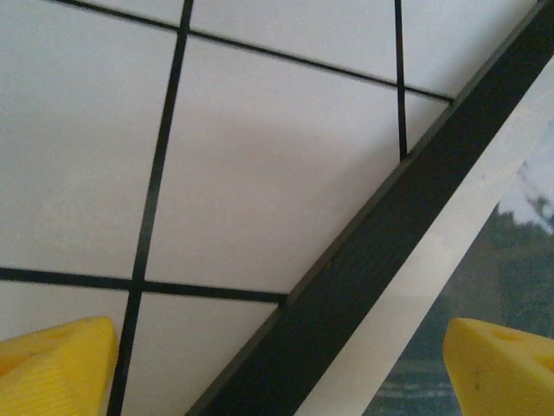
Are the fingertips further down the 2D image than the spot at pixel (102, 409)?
No.
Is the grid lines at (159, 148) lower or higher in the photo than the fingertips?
In the photo, the grid lines at (159, 148) appears higher than the fingertips.
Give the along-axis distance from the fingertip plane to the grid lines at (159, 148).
The along-axis distance from the fingertips to the grid lines at (159, 148) works out to 5.0 centimetres.
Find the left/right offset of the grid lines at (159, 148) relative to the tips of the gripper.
The lateral move that lines the hand up with the grid lines at (159, 148) is 4.3 centimetres to the left.
